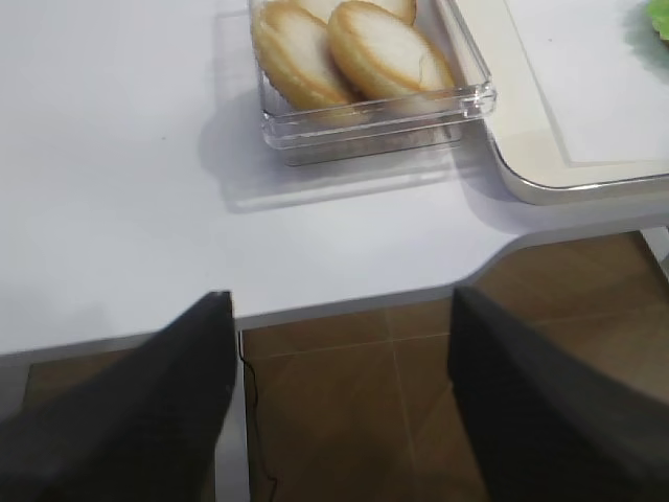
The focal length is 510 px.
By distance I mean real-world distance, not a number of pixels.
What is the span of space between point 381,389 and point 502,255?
2.629 feet

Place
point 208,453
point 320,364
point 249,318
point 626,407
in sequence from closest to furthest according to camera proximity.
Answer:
1. point 626,407
2. point 208,453
3. point 249,318
4. point 320,364

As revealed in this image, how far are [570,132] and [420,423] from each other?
801 mm

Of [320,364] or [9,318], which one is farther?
[320,364]

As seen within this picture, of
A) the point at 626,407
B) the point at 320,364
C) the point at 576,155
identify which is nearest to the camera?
the point at 626,407

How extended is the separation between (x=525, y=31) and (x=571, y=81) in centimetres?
5.7

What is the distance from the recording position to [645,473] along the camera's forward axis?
5.1 cm

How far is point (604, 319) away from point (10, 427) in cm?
121.4

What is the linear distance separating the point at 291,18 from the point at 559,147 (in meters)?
0.185

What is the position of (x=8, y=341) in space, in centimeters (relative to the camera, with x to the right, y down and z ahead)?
(-17.5, 6.1, 27.6)

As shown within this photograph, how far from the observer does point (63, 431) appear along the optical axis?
62 mm

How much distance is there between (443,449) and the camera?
97.5 cm

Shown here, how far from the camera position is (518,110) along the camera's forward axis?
1.090 ft

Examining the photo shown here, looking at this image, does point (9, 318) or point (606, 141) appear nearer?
point (9, 318)

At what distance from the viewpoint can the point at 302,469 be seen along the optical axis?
96.3 centimetres

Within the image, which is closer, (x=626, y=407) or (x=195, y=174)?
(x=626, y=407)

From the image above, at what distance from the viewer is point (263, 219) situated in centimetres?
30.9

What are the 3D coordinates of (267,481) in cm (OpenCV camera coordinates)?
(-12.7, 47.0, 95.5)

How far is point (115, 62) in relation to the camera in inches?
15.43

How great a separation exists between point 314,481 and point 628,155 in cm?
84.5

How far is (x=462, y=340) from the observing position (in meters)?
0.110

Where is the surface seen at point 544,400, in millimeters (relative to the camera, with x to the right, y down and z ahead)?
(29, 24, 73)

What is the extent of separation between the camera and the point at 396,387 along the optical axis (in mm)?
1036
